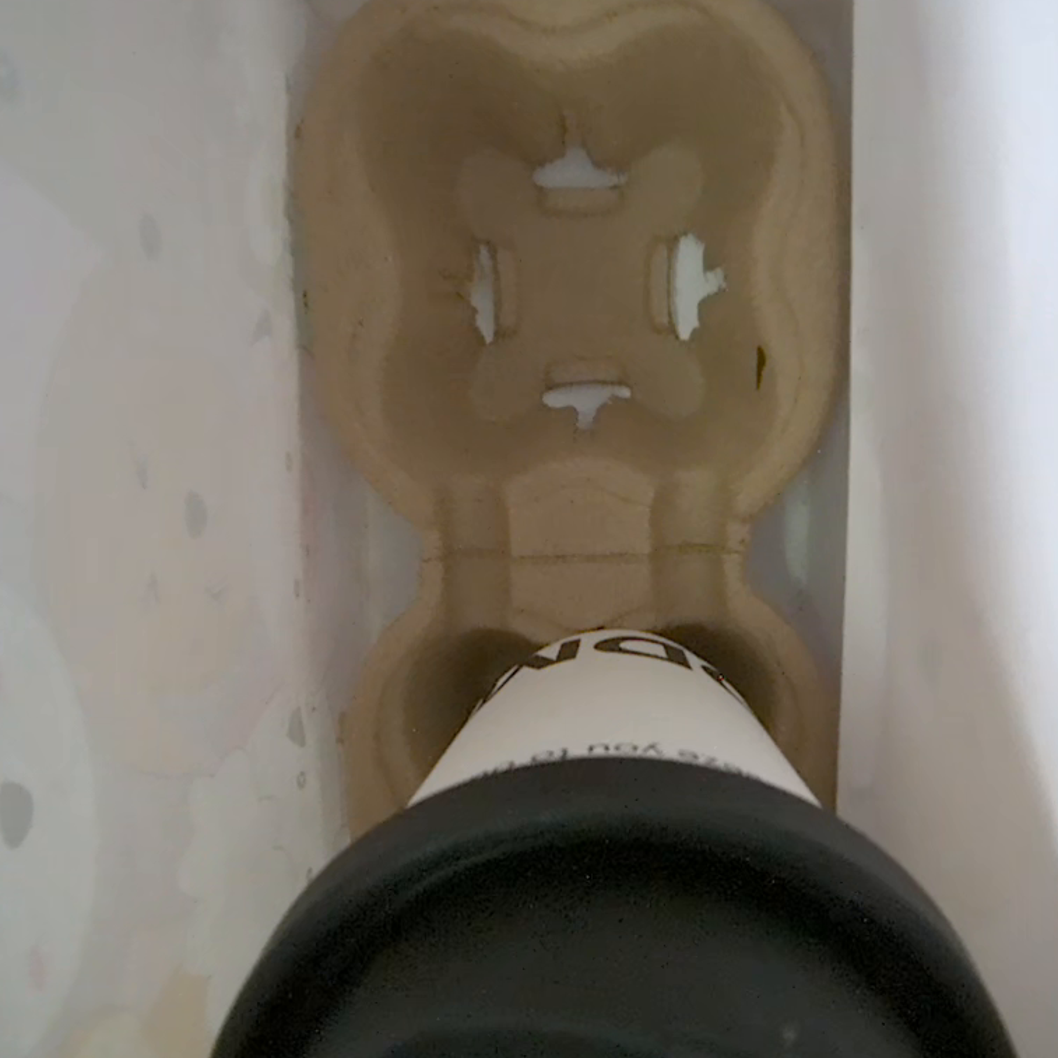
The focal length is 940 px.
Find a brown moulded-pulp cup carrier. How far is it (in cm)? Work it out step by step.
Pixel: (572, 257)
Opposite edges: (315, 398), (844, 367)
Apparent span = sqrt((844 - 315)^2 + (398 - 367)^2) = 530 px
Real span ≈ 10.3 cm
Depth = focal length * real span / apparent span = 940 * 10.3 / 530 = 18.3 cm
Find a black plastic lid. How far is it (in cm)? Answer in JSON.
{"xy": [608, 920], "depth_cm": 8.3}
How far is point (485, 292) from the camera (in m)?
0.194
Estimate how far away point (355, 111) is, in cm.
17.1
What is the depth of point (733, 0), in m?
0.165
